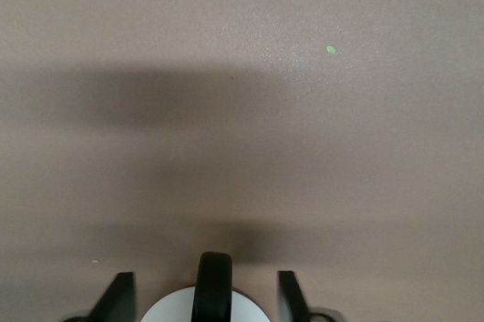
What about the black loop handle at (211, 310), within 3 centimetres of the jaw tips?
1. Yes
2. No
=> 1. Yes
